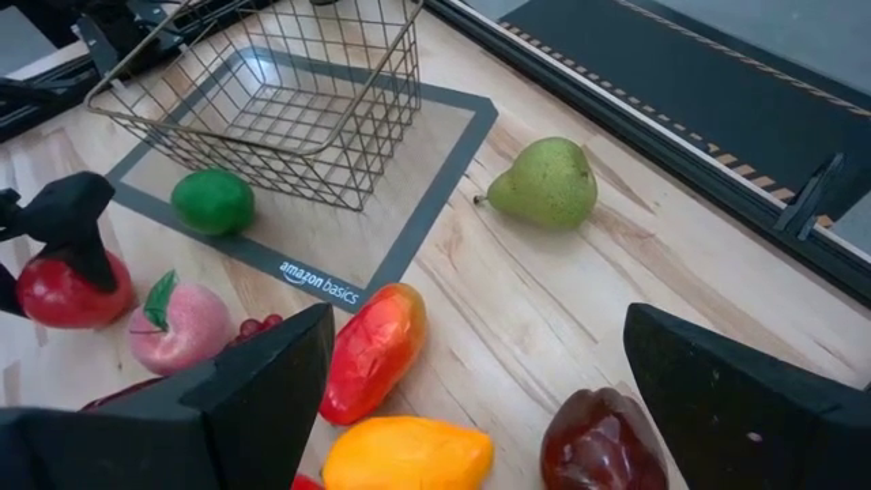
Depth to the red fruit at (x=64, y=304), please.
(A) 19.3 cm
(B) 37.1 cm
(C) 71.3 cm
B
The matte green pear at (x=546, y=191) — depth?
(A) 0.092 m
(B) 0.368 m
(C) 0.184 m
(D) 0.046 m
B
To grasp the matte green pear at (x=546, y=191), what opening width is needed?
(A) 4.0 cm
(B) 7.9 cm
B
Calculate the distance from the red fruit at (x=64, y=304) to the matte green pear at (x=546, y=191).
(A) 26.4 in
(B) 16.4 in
B
